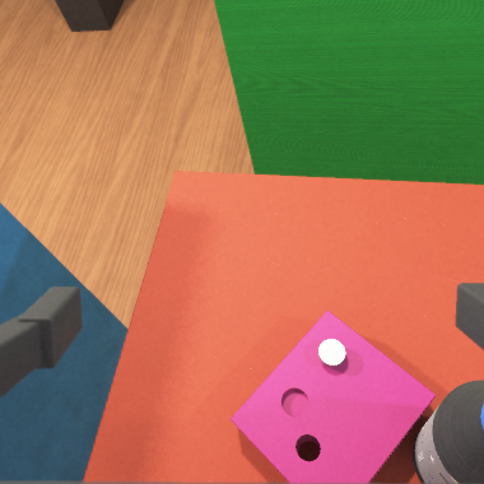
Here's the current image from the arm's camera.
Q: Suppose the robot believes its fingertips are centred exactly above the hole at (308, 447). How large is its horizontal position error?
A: 0.3 cm
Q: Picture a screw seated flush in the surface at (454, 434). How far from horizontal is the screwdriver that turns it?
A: 27 degrees
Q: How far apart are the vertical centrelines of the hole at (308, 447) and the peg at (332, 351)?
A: 6.8 cm
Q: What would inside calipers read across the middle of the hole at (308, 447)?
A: 1.7 cm
